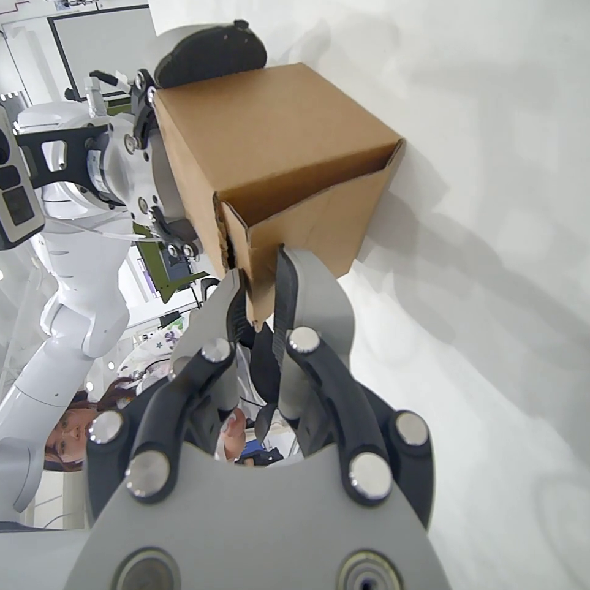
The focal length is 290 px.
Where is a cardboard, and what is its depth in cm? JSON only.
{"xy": [275, 159], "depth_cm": 10.3}
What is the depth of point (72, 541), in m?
0.320
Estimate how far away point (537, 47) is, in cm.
6.2
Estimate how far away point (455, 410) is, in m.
0.138
